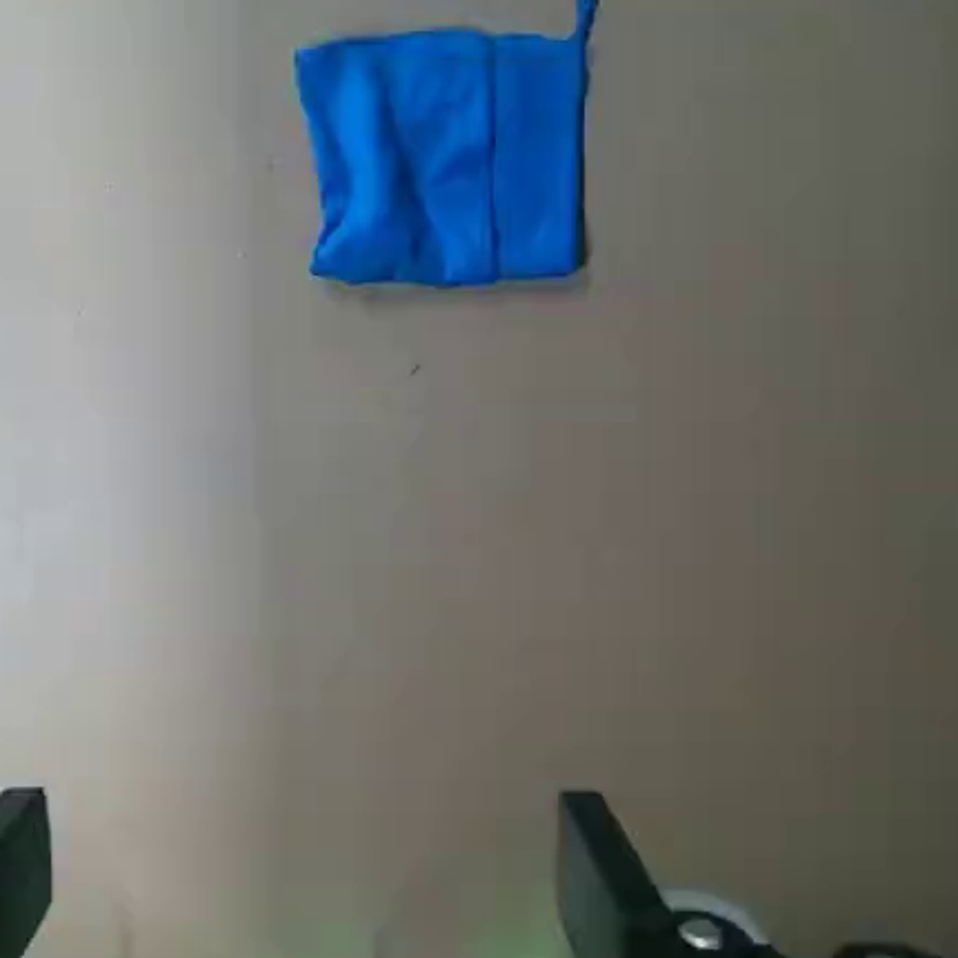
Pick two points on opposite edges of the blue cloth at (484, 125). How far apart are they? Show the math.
Real size ≈ 16.7 cm
Endpoints: (312, 140), (582, 118)
Apparent size = √((582 − 312)² + (140 − 118)²) = 271 px
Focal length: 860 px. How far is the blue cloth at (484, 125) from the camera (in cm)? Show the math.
Distance = focal length × real size ÷ apparent size = 860 × 16.7 ÷ 271 = 53.0 cm
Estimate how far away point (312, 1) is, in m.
0.519
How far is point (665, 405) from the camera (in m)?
0.574
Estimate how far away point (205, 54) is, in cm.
52.7
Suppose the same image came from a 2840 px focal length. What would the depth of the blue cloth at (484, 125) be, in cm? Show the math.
Distance = focal length × real size ÷ apparent size = 2840 × 16.7 ÷ 271 = 175.0 cm
